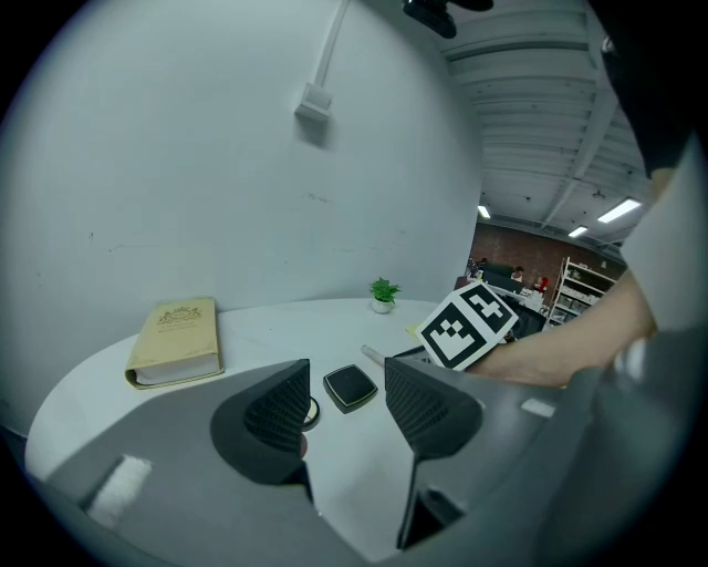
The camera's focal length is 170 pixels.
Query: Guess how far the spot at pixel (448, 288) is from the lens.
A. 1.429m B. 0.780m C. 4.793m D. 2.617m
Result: A
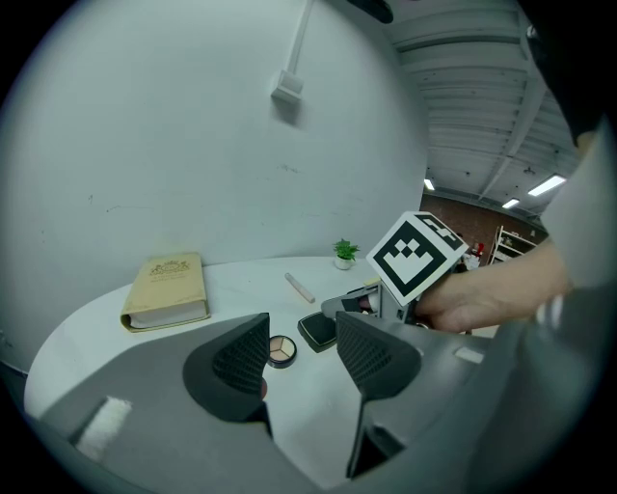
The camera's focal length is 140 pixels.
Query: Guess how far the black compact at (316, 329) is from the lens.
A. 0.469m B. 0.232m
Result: B
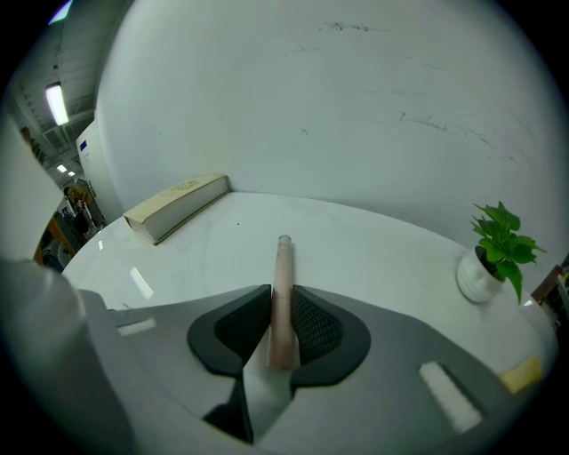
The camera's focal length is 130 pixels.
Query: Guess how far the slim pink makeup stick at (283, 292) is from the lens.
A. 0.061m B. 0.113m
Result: B
